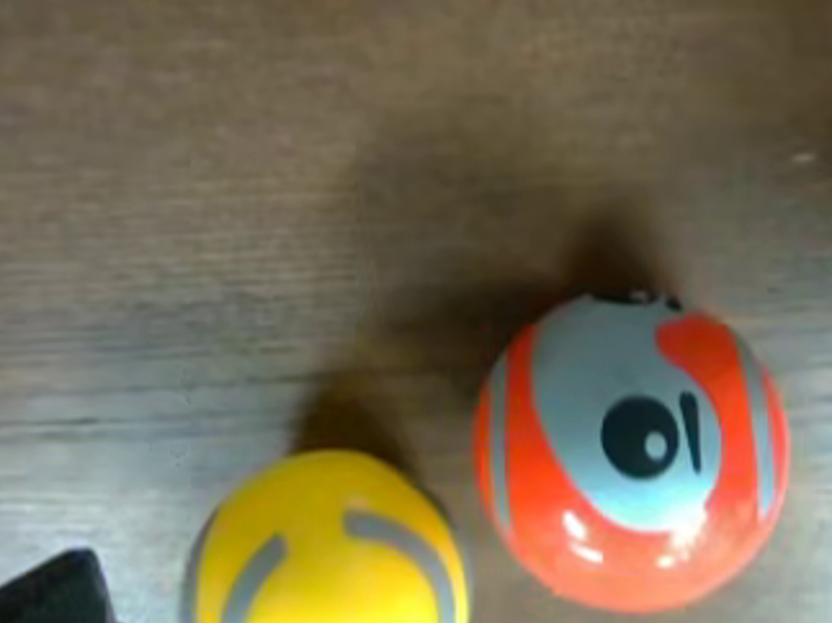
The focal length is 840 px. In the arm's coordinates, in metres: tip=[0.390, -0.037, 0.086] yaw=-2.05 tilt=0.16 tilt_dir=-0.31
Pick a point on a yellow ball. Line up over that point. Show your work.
Yellow ball: pixel (328, 590)
Spot straight below the gripper: (525, 400)
Offset right in the image ≈ -0.036 m
Offset up in the image ≈ -0.039 m
Image right, in the arm's axes = (cos(yaw), sin(yaw)) = (cos(-2.05), sin(-2.05)) = (-0.461, -0.887)
Image up, in the arm's axes = (-sin(yaw), cos(yaw)) = (0.887, -0.461)
Move = offset right × image right + offset up × image up = -0.036 × (-0.461, -0.887) + (-0.039) × (0.887, -0.461) = (-0.018, 0.050) m
Goal = tip + move = (0.390, -0.037) + (-0.018, 0.050) = (0.372, 0.013) m
Distance to move = √((-0.018)² + 0.050²) = 0.053 m
Lined up to begin with (within 0.02 m)? 0.053 ≥ 0.02, so no
